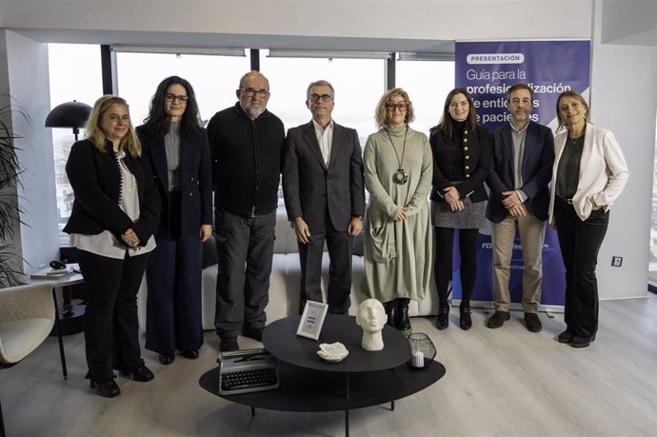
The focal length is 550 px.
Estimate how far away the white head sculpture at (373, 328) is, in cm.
250.4
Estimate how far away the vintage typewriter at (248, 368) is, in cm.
250.6
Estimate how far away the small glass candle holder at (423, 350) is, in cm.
271.9
